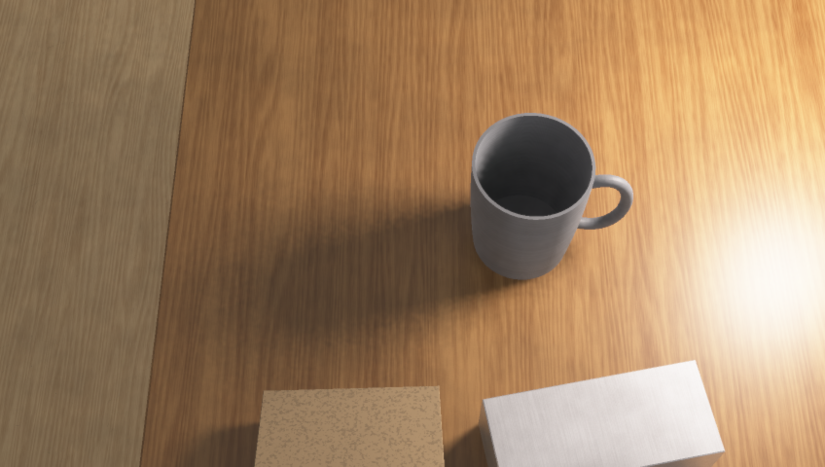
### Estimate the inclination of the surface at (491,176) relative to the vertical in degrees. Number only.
4

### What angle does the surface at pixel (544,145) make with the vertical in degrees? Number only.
2

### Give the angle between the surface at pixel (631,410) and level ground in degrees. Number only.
0

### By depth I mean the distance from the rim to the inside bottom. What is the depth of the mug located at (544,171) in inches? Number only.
4.6

